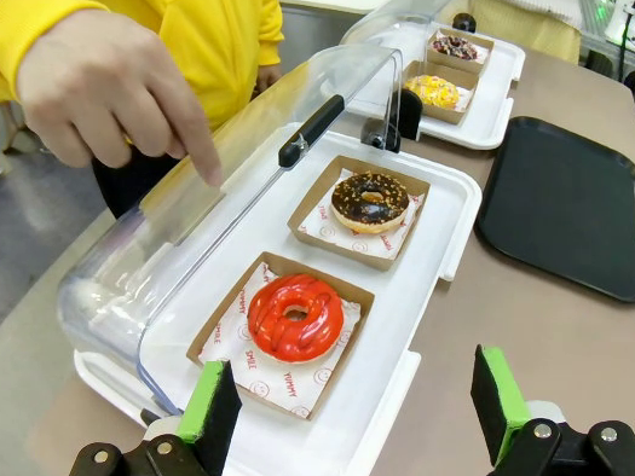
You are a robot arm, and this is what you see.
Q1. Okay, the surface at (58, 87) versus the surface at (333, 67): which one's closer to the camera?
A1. The surface at (58, 87).

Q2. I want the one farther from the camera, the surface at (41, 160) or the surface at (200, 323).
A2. The surface at (41, 160).

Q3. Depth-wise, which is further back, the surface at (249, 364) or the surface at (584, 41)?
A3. The surface at (584, 41).

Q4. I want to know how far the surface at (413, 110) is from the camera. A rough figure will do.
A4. 60 centimetres.

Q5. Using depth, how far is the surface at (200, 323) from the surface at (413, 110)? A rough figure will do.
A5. 41 centimetres.

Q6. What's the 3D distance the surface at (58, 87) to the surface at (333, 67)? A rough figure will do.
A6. 32 centimetres.

